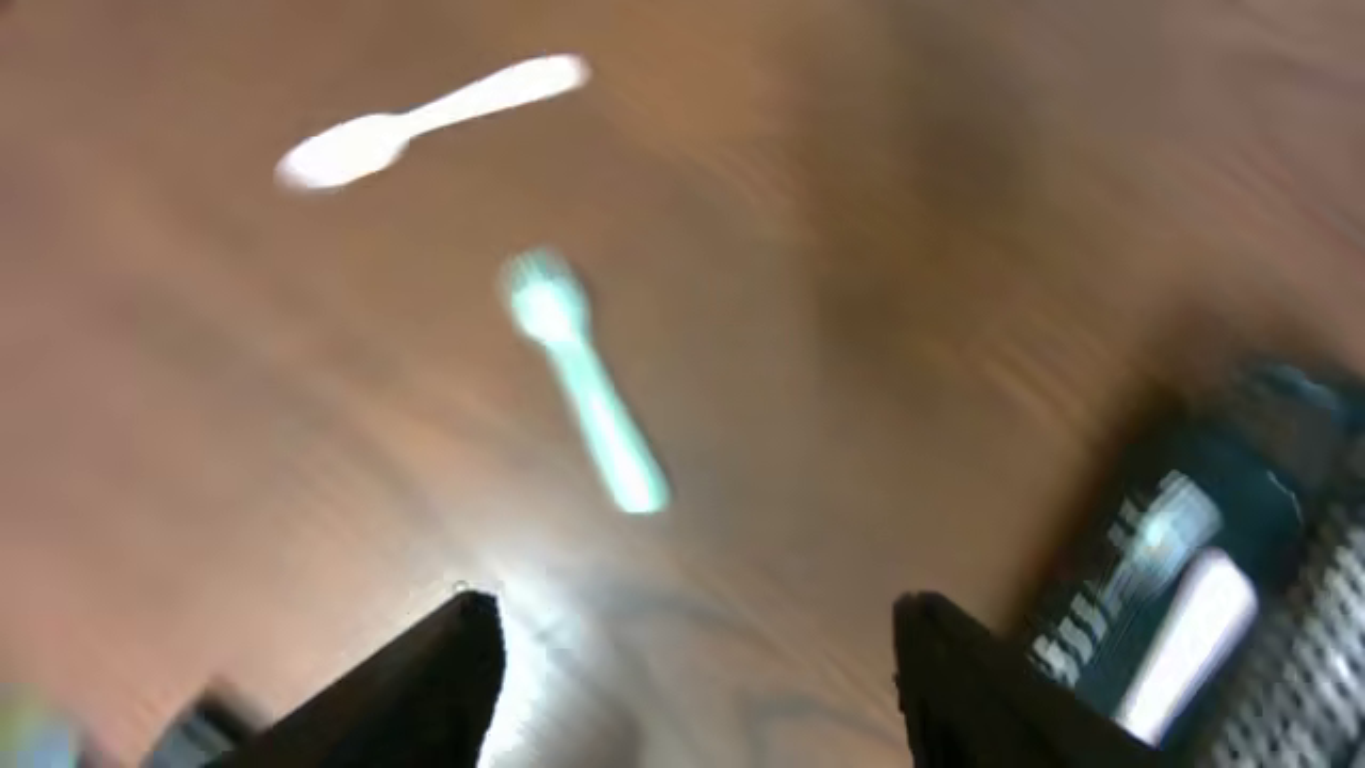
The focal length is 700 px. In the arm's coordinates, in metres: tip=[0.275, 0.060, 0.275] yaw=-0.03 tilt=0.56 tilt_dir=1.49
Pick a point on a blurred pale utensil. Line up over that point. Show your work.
Blurred pale utensil: pixel (589, 395)
Spot straight below the gripper: (667, 500)
Offset right in the image ≈ -0.045 m
Offset up in the image ≈ 0.057 m
Image right, in the arm's axes = (cos(yaw), sin(yaw)) = (cos(-0.03), sin(-0.03)) = (1.000, -0.030)
Image up, in the arm's axes = (-sin(yaw), cos(yaw)) = (0.030, 1.000)
Move = offset right × image right + offset up × image up = -0.045 × (1.000, -0.030) + 0.057 × (0.030, 1.000) = (-0.043, 0.058) m
Goal = tip + move = (0.275, 0.060) + (-0.043, 0.058) = (0.232, 0.118) m
Length of the move = √((-0.043)² + 0.058²) = 0.072 m
Lined up before the move (within 0.02 m)? 0.072 ≥ 0.02, so no
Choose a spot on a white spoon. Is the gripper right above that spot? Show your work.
White spoon: pixel (427, 118)
Spot straight below the gripper: (667, 500)
Offset right in the image ≈ -0.143 m
Offset up in the image ≈ 0.216 m
Image right, in the arm's axes = (cos(yaw), sin(yaw)) = (cos(-0.03), sin(-0.03)) = (1.000, -0.030)
Image up, in the arm's axes = (-sin(yaw), cos(yaw)) = (0.030, 1.000)
Move = offset right × image right + offset up × image up = -0.143 × (1.000, -0.030) + 0.216 × (0.030, 1.000) = (-0.137, 0.220) m
Goal = tip + move = (0.275, 0.060) + (-0.137, 0.220) = (0.138, 0.280) m
Length of the move = √((-0.137)² + 0.220²) = 0.259 m
Lined up (within 0.02 m)? 0.259 ≥ 0.02, so no
